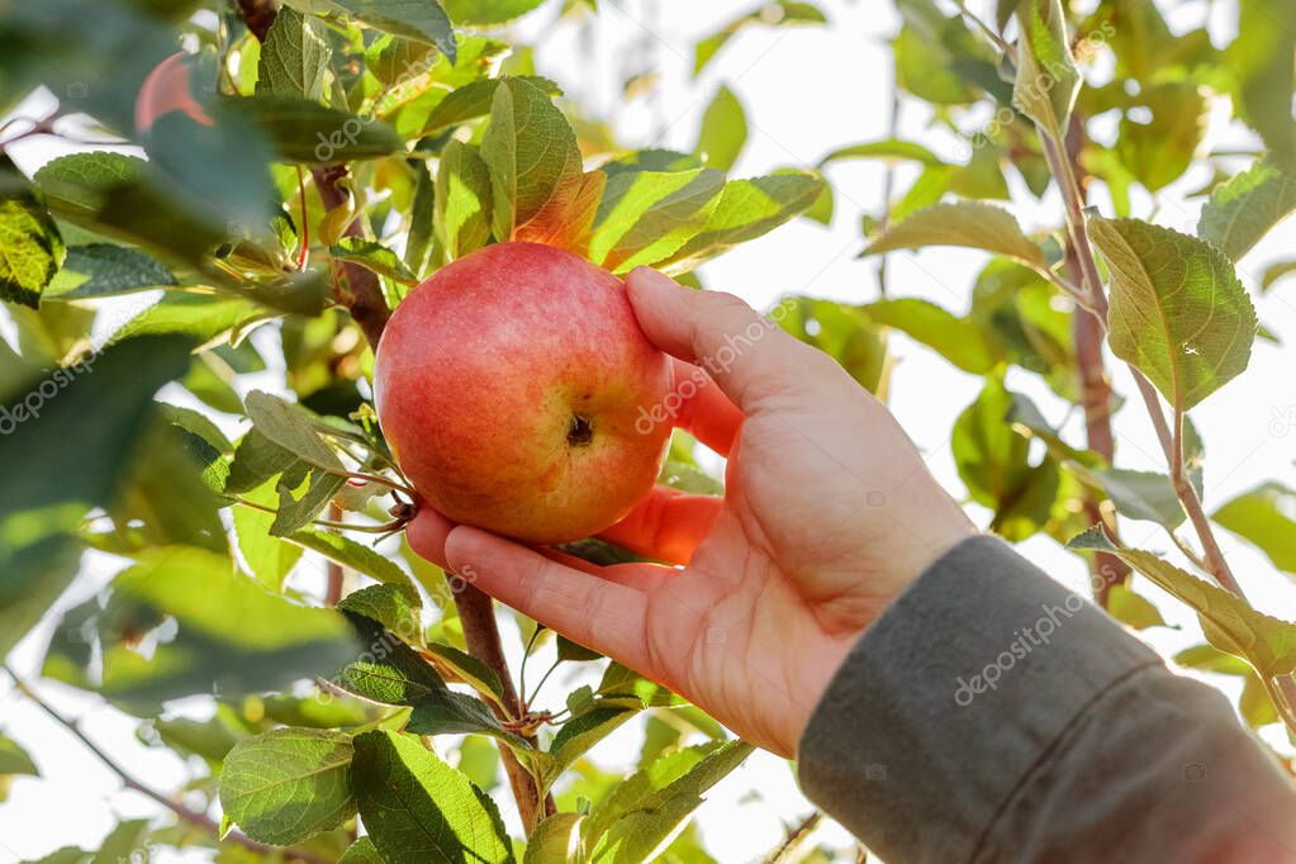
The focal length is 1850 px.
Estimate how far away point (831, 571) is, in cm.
47.5
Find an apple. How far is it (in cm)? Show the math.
Position in the image: (523, 393)
Edges: (433, 276), (620, 517)
Span in pixels = sqrt((620 - 433)**2 + (517 - 276)**2) = 305 px
Physical span ~ 7.8 cm
Distance from the camera = focal length * physical span / span in pixels = 1850 * 7.8 / 305 = 47.3 cm
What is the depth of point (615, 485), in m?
0.49
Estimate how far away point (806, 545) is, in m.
0.47
